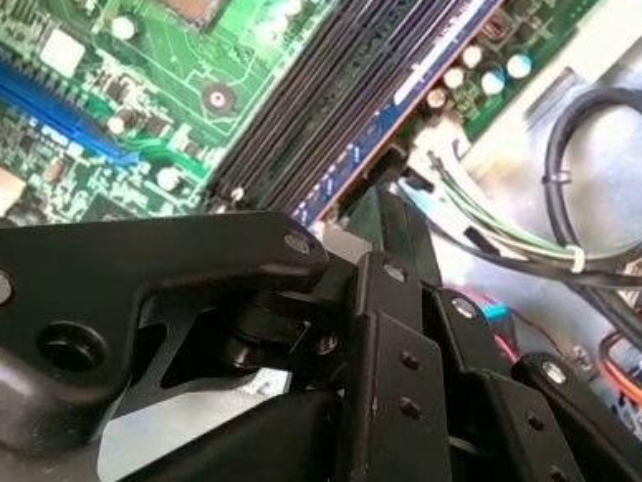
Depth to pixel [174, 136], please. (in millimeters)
244 millimeters
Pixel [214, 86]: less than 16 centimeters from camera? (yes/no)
no
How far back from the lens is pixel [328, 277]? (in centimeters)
11.9 centimeters
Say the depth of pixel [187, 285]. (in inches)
3.6 inches
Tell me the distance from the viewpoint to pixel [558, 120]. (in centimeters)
23.3 centimeters
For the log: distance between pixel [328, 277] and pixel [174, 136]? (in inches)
5.7 inches
